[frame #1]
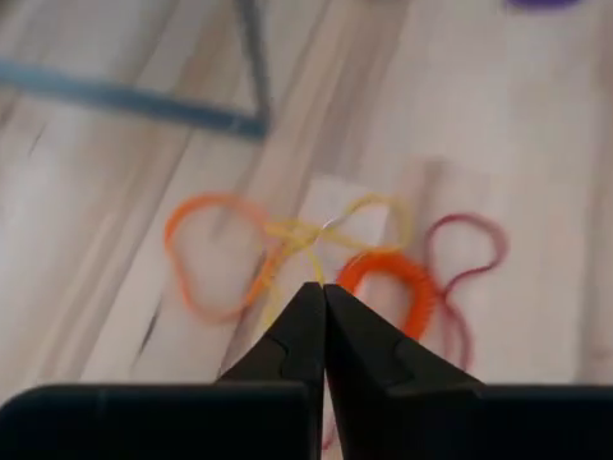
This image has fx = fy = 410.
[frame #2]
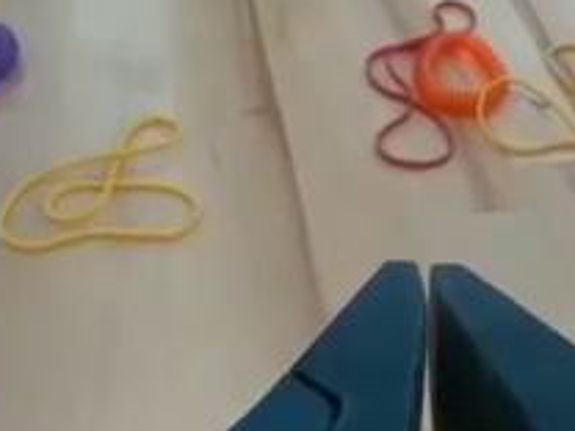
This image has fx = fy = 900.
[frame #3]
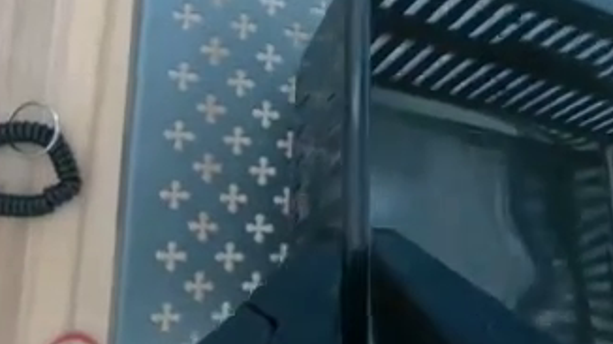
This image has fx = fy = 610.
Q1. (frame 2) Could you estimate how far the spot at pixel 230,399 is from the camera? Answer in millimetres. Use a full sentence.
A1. From the lens, the spot at pixel 230,399 is about 297 millimetres away.

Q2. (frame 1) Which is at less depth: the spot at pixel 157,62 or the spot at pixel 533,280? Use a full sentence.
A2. Looking at the spot at pixel 157,62 and the spot at pixel 533,280, the camera sits closer to the spot at pixel 533,280.

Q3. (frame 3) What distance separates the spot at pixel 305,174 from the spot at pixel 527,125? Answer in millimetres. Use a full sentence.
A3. Going straight from the spot at pixel 305,174 to the spot at pixel 527,125 covers 93 millimetres.

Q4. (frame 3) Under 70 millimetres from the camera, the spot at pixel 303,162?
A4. nope

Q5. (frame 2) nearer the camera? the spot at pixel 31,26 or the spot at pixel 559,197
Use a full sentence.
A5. Looking at the spot at pixel 31,26 and the spot at pixel 559,197, what sits nearer the lens is the spot at pixel 559,197.

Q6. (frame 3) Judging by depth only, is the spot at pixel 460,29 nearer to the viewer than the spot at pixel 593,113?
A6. yep

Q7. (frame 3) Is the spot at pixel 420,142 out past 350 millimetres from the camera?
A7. nope

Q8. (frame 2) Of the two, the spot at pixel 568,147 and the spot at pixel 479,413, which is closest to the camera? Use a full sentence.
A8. Between the spot at pixel 568,147 and the spot at pixel 479,413, the one more in the foreground is the spot at pixel 479,413.

